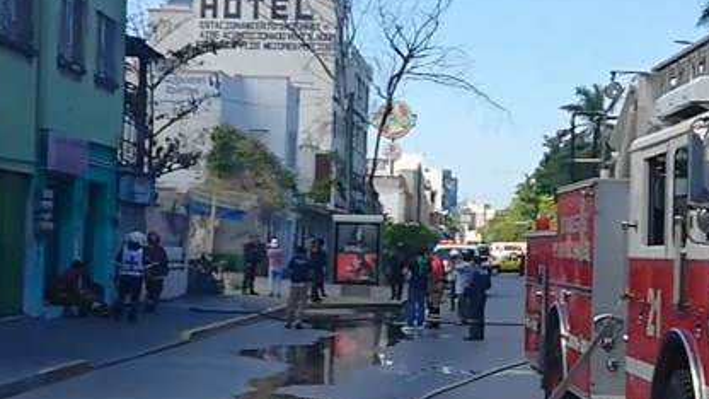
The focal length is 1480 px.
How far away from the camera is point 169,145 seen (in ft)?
140

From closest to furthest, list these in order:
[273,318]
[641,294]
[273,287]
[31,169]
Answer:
[641,294]
[31,169]
[273,318]
[273,287]

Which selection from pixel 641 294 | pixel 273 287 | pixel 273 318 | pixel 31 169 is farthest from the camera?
pixel 273 287

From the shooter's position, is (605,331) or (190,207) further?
(190,207)

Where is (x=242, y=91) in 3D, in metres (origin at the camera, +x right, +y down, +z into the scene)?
(-5.14, -4.98, 67.96)

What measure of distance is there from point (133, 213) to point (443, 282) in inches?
275

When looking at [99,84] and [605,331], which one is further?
[99,84]

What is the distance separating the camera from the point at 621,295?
433 inches

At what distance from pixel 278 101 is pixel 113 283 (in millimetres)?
40319

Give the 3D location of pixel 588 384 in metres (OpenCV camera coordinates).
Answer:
(1.82, 1.44, 11.56)

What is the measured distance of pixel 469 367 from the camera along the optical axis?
2105 centimetres

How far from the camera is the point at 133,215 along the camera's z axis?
32.5 meters

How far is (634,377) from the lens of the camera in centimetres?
1015

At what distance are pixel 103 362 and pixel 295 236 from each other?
3728cm

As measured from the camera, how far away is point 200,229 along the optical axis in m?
45.3

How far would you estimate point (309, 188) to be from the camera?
2737 inches

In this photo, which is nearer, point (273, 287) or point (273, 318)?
point (273, 318)

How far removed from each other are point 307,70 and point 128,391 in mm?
62043

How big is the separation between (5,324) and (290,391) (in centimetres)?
725

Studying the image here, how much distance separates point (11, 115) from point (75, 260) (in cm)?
400

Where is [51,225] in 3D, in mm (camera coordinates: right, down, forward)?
(-5404, 470, 26186)

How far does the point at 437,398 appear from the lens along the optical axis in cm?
1677

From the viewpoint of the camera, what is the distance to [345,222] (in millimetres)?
38443
